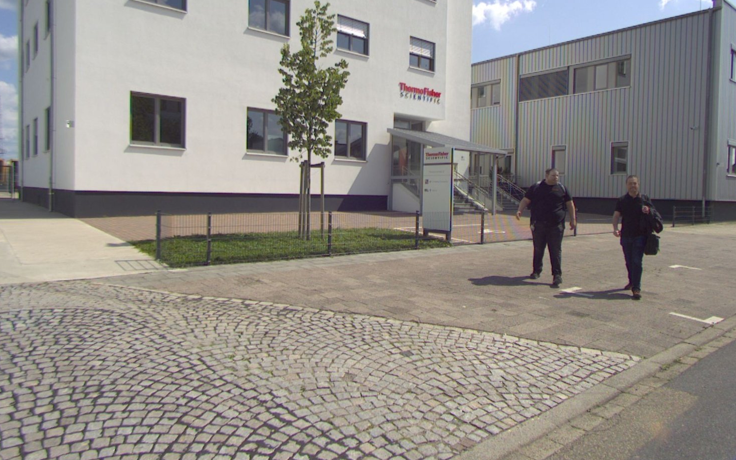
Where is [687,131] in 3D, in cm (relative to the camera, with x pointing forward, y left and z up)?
(2569, -1661, 493)

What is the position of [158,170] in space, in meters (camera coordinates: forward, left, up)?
(17.10, 7.30, 1.99)

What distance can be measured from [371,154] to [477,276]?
15.4m

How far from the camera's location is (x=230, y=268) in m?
8.27

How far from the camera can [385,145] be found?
23678 millimetres

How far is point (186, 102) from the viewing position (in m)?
17.5

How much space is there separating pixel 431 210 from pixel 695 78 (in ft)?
67.4

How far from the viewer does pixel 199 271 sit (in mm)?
7971

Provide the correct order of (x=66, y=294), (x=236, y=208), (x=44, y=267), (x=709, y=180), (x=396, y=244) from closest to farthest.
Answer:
(x=66, y=294)
(x=44, y=267)
(x=396, y=244)
(x=236, y=208)
(x=709, y=180)

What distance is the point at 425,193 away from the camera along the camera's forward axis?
44.0 feet

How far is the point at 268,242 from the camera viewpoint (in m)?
10.6

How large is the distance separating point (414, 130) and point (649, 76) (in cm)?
1372

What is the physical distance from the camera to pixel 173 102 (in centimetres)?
2099

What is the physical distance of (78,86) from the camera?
50.3 feet

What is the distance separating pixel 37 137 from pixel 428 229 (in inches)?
775

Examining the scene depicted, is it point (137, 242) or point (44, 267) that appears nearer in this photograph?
point (44, 267)

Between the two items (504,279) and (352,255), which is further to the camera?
(352,255)

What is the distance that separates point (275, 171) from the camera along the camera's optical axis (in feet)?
65.6

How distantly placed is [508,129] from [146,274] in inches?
1194

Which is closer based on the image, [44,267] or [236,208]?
[44,267]

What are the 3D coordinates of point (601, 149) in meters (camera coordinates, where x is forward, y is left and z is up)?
(29.15, -13.78, 4.59)

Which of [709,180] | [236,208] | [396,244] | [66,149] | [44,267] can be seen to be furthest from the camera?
[709,180]

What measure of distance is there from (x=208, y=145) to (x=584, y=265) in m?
13.6
